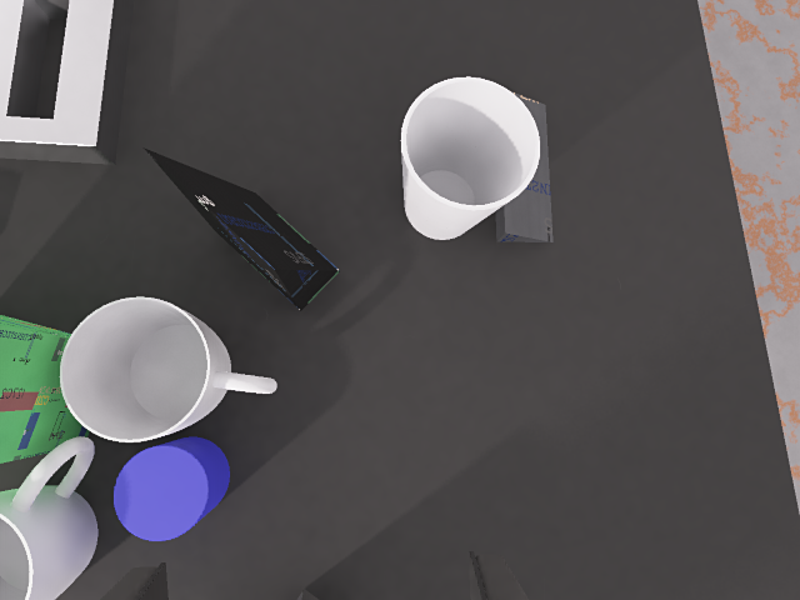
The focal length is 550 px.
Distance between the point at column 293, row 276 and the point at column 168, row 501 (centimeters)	15
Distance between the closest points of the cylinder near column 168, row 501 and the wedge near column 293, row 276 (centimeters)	11
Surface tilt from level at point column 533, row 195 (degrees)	28
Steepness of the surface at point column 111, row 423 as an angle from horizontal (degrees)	88
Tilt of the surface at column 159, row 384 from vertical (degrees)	90
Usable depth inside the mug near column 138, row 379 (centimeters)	8
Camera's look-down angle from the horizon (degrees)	80
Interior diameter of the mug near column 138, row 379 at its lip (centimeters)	8
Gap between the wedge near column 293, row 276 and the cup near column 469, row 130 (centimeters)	7
